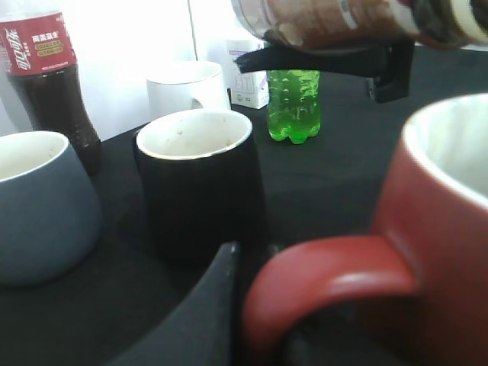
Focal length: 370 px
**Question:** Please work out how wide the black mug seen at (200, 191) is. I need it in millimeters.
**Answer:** 79 millimeters.

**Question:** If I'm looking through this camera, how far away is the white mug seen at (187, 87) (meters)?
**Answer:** 0.36 meters.

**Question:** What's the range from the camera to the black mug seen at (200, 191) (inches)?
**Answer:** 9 inches.

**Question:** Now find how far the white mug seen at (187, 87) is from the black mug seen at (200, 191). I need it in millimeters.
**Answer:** 161 millimeters.

